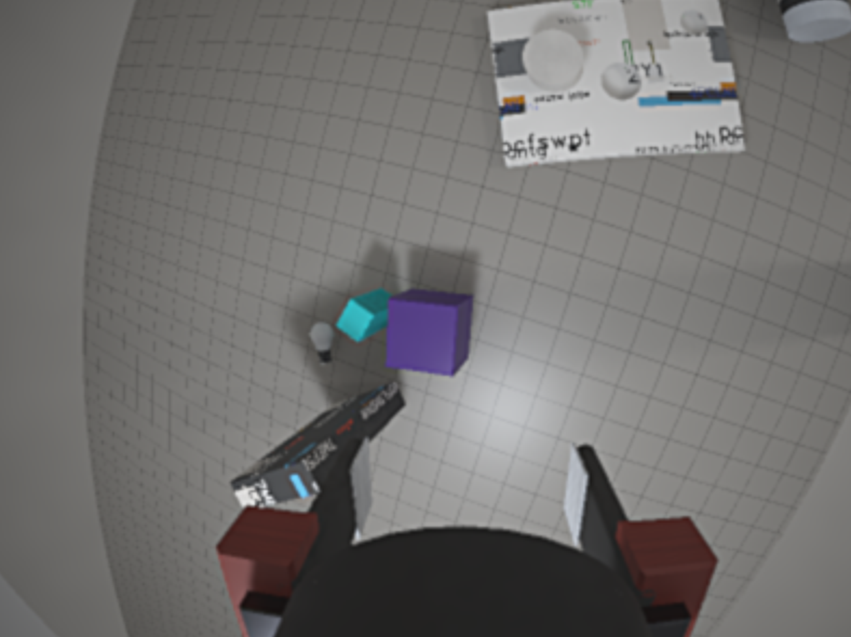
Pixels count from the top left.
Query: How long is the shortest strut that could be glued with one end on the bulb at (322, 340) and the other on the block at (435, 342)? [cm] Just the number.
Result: 6.7
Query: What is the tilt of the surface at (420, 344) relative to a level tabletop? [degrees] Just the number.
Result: 0
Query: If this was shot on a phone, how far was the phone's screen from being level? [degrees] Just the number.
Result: 21
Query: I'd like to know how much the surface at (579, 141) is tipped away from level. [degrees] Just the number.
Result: 0
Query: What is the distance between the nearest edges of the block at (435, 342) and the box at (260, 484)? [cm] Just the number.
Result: 3.1
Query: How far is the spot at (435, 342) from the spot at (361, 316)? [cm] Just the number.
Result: 5.6
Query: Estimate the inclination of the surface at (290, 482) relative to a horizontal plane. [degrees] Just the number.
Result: 0
